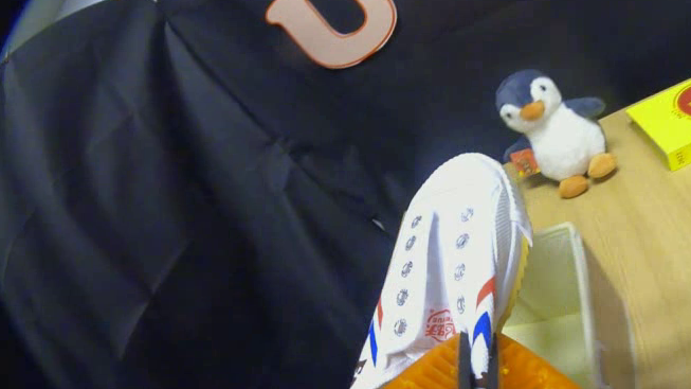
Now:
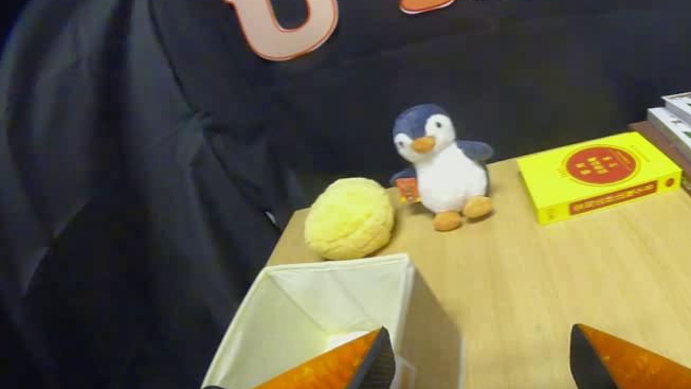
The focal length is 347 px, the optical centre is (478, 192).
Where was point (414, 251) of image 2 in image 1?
[550, 225]
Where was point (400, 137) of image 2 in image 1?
[506, 108]
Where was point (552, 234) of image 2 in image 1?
[688, 178]
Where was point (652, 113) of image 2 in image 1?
out of view
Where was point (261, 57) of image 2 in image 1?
[329, 68]
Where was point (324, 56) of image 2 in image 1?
[394, 51]
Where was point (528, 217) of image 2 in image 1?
[656, 166]
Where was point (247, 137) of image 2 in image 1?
[335, 149]
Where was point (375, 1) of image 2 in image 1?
out of view
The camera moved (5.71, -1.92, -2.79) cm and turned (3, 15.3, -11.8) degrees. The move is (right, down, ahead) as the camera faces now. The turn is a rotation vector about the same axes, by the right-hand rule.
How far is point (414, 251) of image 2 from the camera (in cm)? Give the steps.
Same point in image 1: (550, 225)
Lens distortion: too large to triangulate
Depth by eye: about 54.4 cm
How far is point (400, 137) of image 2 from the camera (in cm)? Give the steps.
Same point in image 1: (506, 108)
Lens distortion: too large to triangulate
Depth by eye: about 52.7 cm
